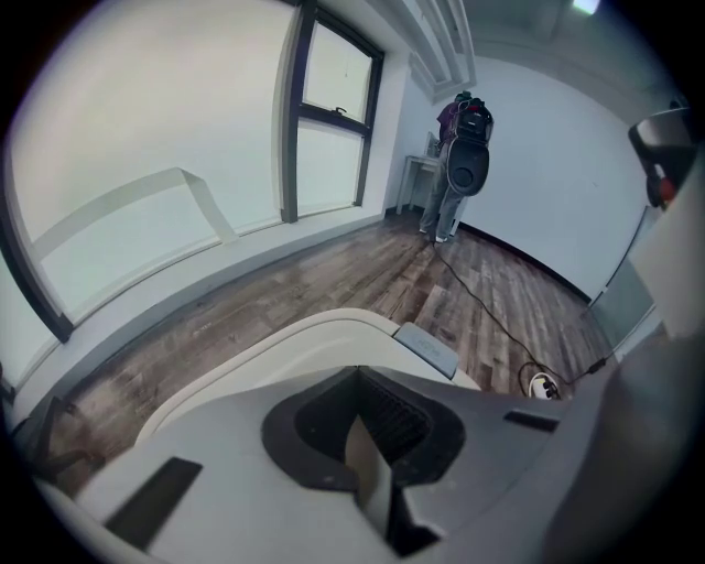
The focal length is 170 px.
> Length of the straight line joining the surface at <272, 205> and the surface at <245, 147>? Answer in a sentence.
Going straight from the surface at <272, 205> to the surface at <245, 147> covers 44.2 centimetres.
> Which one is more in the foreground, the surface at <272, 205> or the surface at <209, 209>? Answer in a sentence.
Between the surface at <272, 205> and the surface at <209, 209>, the one closer to the camera is the surface at <209, 209>.
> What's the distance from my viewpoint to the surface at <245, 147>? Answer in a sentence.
The surface at <245, 147> appears at a camera distance of 71.5 centimetres.
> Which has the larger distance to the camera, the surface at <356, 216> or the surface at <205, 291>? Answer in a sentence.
Between the surface at <356, 216> and the surface at <205, 291>, the object deeper in the scene is the surface at <356, 216>.
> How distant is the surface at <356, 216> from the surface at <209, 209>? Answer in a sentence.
A straight line from the surface at <209, 209> to the surface at <356, 216> would be 116.5 centimetres long.
